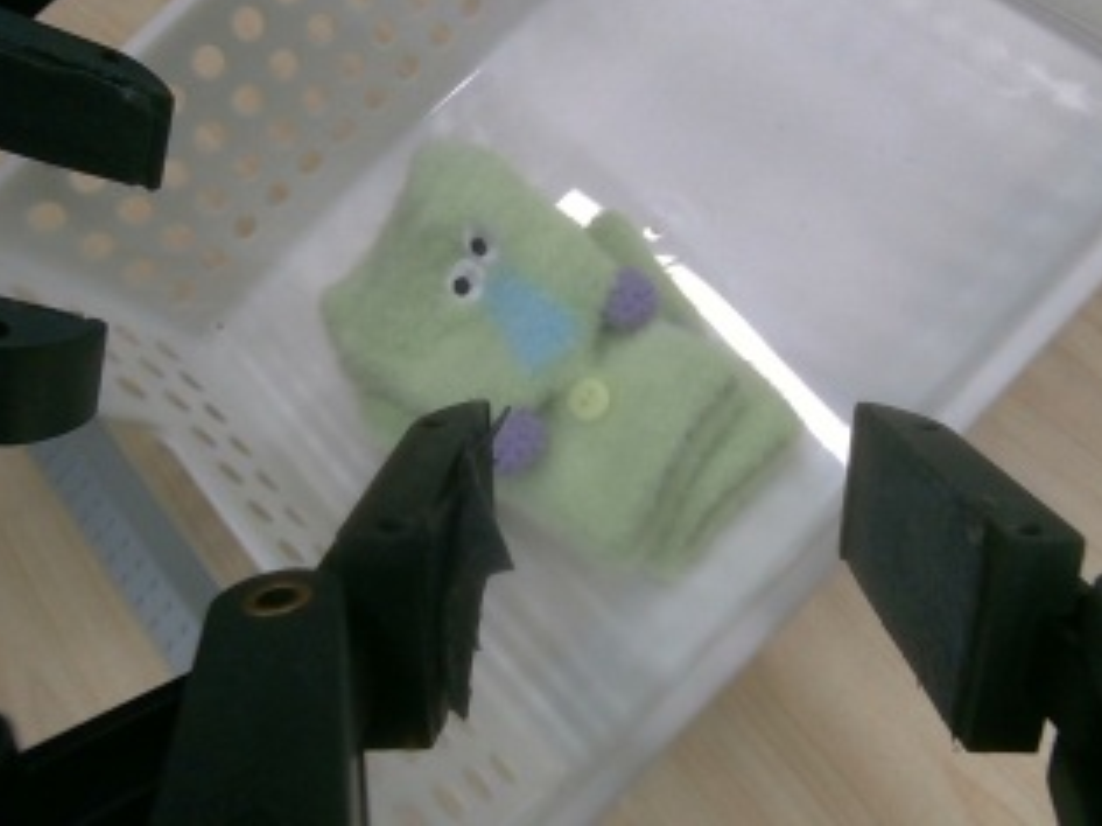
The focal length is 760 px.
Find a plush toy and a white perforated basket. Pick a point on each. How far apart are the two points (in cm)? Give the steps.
Plush toy: at (502, 306), depth ≈ 19.3 cm
White perforated basket: at (897, 155), depth ≈ 22.7 cm
Offset across the image ≈ 12.5 cm
Depth offset = 22.7 - 19.3 = 3.4 cm
Straight-line distance = sqrt(offset across the image^2 + depth offset^2) = sqrt(12.5^2 + 3.4^2) = 13.0 cm
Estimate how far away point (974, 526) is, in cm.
7.3
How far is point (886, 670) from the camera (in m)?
0.193
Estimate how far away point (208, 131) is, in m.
0.218
